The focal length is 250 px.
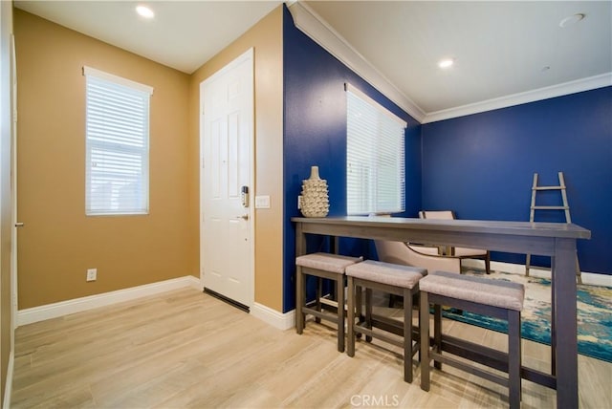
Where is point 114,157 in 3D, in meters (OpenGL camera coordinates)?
(-2.07, 0.51, -2.75)

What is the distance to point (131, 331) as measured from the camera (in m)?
2.14

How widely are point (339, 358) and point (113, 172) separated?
2.89 metres

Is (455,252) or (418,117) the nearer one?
(455,252)

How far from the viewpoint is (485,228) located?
135 cm

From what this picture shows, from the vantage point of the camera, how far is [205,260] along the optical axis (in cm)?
309

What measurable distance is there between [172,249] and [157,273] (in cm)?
32

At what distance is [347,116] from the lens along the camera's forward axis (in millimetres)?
3025

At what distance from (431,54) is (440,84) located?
2.93 ft

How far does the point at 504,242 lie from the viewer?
1331mm

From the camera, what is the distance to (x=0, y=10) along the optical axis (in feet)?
3.65

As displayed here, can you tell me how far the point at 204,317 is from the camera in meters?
2.40

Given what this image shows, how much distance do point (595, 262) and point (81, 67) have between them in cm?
666

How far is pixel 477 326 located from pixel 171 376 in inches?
95.5

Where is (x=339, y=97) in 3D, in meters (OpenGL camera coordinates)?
(0.38, 1.19, -2.85)

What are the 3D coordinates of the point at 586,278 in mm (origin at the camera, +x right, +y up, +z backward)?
(3917, -1034, -3555)

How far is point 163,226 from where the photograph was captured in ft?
10.2

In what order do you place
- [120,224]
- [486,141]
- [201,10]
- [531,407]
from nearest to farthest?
[531,407], [201,10], [120,224], [486,141]

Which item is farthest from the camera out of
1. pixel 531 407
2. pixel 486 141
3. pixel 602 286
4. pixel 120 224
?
pixel 486 141

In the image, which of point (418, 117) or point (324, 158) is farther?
point (418, 117)

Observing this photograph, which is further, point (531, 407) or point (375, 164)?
point (375, 164)

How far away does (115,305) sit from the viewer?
8.71 feet

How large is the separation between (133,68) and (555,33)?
449 cm
